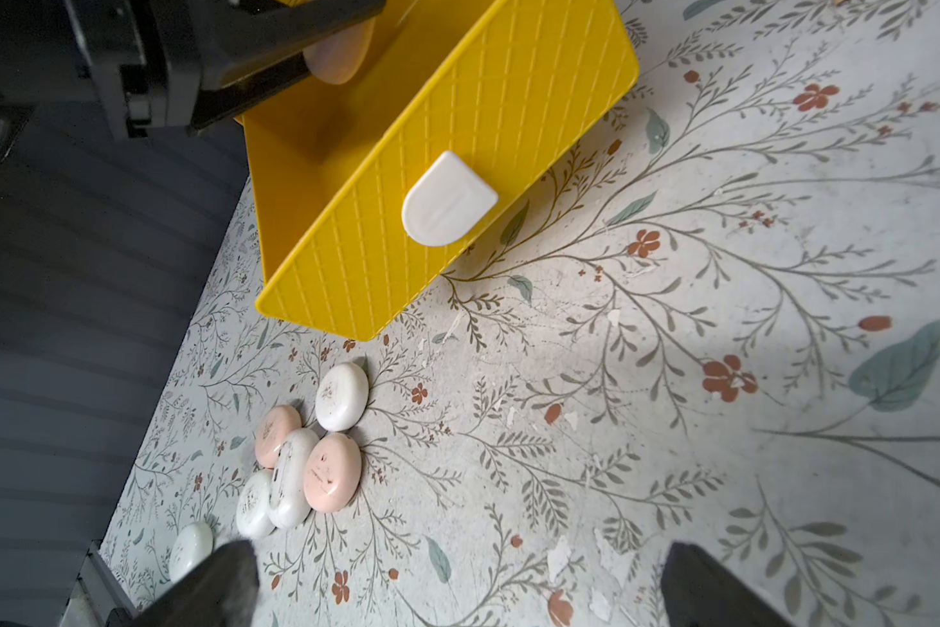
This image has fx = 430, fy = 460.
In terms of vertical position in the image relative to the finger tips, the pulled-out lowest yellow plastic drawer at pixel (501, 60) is further up.
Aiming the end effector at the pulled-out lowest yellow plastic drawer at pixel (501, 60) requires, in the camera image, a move up.
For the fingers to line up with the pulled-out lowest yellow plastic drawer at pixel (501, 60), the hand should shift 1.2 centimetres to the right.
